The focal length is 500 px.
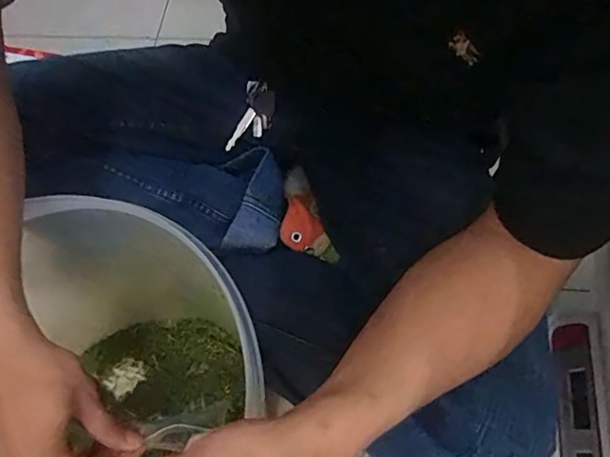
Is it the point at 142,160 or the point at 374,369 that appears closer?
the point at 374,369

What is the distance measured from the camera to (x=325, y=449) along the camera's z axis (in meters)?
0.23

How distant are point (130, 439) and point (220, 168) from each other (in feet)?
0.88

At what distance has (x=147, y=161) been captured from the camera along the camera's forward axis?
501 mm

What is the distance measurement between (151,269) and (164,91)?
0.21m

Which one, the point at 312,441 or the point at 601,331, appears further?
the point at 601,331

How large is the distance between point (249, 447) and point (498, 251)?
0.21 meters

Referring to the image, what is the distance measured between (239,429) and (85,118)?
373 mm

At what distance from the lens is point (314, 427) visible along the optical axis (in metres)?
0.24

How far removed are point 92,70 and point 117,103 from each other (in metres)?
0.04

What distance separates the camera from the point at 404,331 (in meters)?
0.29

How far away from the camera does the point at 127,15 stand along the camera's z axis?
889mm

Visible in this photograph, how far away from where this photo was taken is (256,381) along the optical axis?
30.8 centimetres

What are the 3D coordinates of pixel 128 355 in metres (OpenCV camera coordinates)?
(-0.203, 0.147, 0.571)

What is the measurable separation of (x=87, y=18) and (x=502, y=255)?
0.81m

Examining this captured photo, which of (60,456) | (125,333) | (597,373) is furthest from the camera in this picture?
(125,333)

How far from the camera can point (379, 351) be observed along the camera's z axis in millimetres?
281

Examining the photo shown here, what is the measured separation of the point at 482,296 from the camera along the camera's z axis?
0.31m

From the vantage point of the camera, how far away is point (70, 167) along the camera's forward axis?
0.46 m

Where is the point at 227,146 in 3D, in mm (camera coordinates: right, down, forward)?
(-81, -87, 523)

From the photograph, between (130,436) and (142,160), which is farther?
(142,160)

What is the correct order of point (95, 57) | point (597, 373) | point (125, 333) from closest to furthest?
point (597, 373)
point (95, 57)
point (125, 333)

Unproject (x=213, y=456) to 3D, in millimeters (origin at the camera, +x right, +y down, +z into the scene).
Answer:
(-39, 97, 212)
